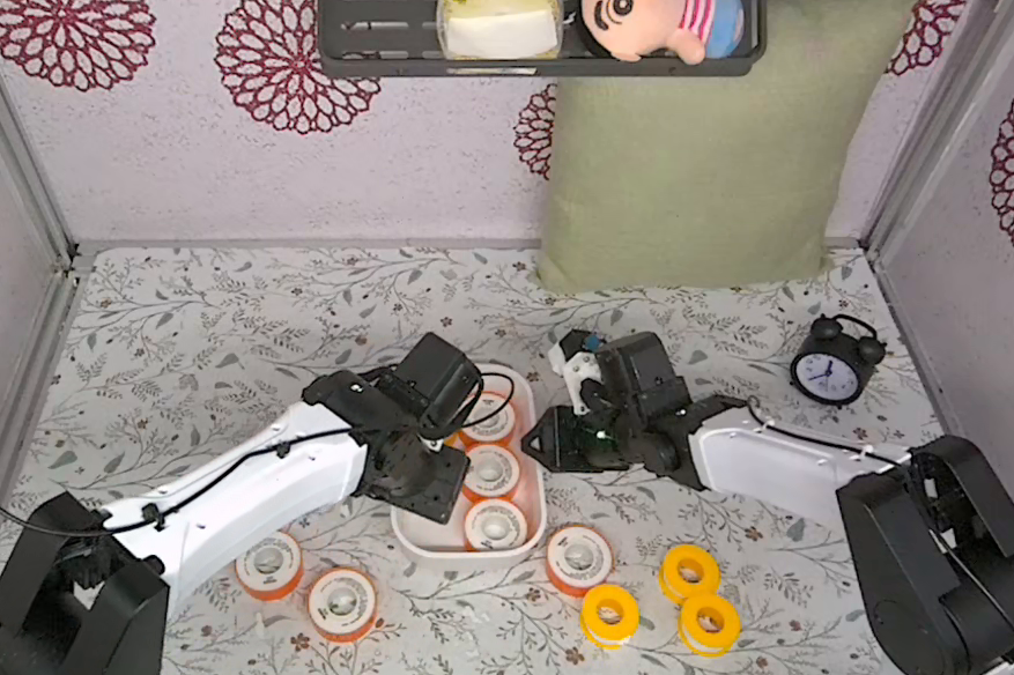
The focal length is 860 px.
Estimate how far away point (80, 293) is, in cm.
121.2
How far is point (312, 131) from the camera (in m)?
1.141
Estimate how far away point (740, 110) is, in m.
0.977
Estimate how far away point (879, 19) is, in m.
0.964
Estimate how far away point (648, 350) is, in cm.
77.8
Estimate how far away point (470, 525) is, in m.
0.940
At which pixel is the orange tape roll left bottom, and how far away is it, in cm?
(341, 606), 90.0 cm
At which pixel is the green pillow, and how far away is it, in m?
(656, 180), 1.032 m
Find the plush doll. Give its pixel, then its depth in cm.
(638, 2), 85.9 cm
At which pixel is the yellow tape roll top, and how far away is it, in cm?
(687, 570), 91.7 cm
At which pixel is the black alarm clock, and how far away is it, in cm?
(842, 348), 102.7 cm
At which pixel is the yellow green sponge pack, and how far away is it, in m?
(487, 13), 0.923 m
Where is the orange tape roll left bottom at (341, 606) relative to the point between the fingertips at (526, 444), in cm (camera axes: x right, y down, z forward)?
-20.1, 16.0, -6.5
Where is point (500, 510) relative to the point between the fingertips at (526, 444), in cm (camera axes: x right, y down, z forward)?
-3.1, 7.0, -1.8
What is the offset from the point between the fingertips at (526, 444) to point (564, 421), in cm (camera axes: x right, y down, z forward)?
2.8, -3.6, -9.6
